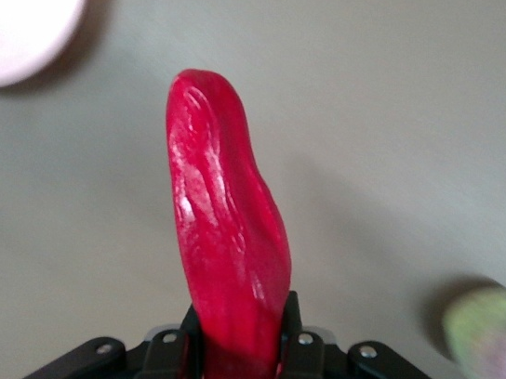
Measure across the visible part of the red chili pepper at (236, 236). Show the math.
Real size ≈ 3.5 cm
Opposite edges: (180, 245), (284, 230)
Size in pixels = √((284 − 180)² + (245 − 230)²) = 105 px
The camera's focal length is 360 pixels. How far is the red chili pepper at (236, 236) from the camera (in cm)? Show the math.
Distance from the camera = focal length × real size ÷ size in pixels = 360 × 3.5 ÷ 105 = 12.0 cm
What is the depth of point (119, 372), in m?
0.107
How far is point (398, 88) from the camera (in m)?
0.294
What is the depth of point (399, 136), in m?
0.298
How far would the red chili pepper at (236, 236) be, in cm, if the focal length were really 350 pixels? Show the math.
Distance from the camera = focal length × real size ÷ size in pixels = 350 × 3.5 ÷ 105 = 11.7 cm
